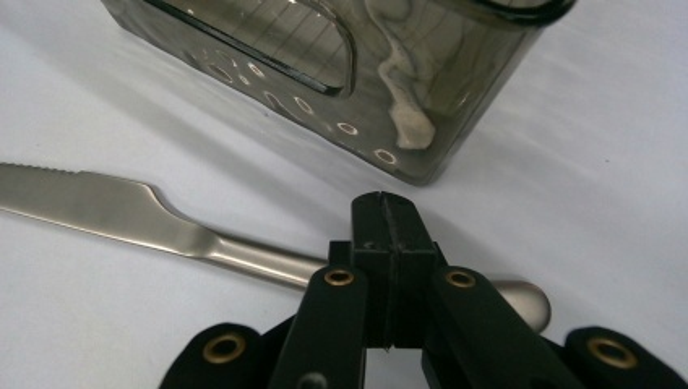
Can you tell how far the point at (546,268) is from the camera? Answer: 11.8 cm
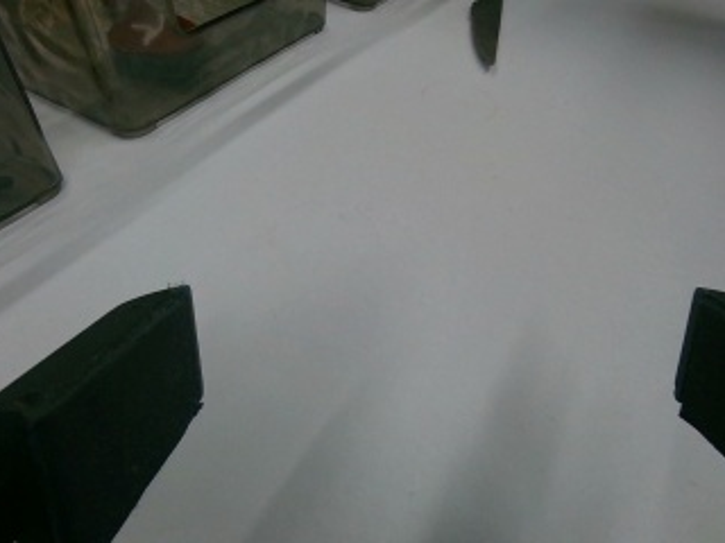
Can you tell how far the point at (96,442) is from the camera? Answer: 6.3 cm
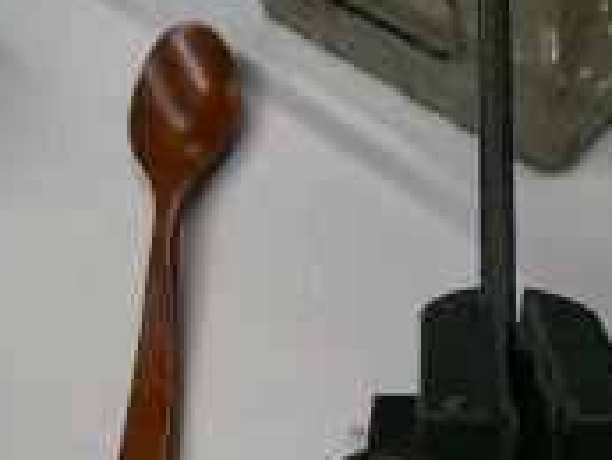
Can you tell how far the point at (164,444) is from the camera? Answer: 21.5 cm
